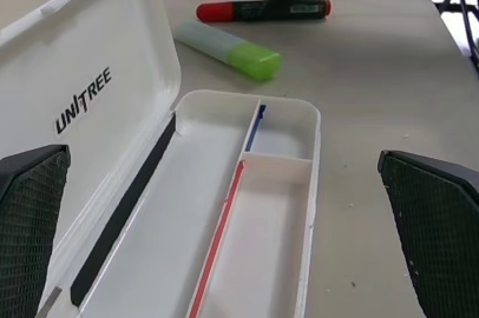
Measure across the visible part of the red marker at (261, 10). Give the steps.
Real size ≈ 12.4 cm
Edge pixels: (197, 12), (330, 8)
Size in the image = √((330 - 197)² + (12 - 8)²) = 133 px
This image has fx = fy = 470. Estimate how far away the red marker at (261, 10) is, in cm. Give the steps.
Depth = focal length × real size / size in the image = 470 × 12.4 / 133 = 43.8 cm
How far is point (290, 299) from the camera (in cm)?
17.7
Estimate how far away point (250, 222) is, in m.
0.21
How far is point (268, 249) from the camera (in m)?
0.20
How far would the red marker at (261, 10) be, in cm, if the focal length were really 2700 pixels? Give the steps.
Depth = focal length × real size / size in the image = 2700 × 12.4 / 133 = 251.7 cm
